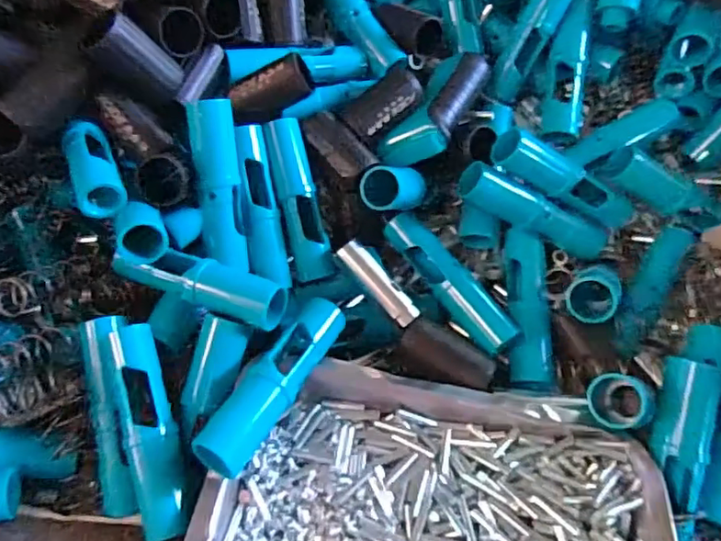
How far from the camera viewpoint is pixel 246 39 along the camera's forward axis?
41.9 centimetres

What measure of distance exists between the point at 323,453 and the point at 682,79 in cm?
41.9

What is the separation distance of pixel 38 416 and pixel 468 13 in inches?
17.90

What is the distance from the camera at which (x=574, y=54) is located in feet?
1.571

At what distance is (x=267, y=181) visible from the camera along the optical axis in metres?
0.407

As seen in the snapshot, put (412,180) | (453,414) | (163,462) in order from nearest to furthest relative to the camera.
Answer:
(163,462), (453,414), (412,180)

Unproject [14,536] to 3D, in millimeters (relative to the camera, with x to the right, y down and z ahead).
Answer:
(-197, 151, 325)

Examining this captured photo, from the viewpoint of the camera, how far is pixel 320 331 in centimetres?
36.7

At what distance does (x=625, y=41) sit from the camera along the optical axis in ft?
1.624

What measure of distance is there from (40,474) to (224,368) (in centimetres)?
12.8

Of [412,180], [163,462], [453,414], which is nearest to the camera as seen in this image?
[163,462]

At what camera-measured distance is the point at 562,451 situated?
0.375 m

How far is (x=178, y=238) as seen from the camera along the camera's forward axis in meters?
0.396

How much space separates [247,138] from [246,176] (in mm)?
28

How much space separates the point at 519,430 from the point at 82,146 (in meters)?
0.331

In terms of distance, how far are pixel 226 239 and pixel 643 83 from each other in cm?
37.3

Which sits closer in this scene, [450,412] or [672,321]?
[450,412]

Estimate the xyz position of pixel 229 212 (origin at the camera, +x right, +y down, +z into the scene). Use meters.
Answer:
(-0.089, -0.039, 0.384)

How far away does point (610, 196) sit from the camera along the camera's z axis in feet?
1.533

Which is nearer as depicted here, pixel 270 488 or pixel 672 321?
pixel 270 488

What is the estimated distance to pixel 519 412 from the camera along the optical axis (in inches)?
15.14

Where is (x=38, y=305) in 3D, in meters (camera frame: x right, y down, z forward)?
(-0.205, 0.022, 0.354)

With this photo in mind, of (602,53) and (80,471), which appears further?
(602,53)
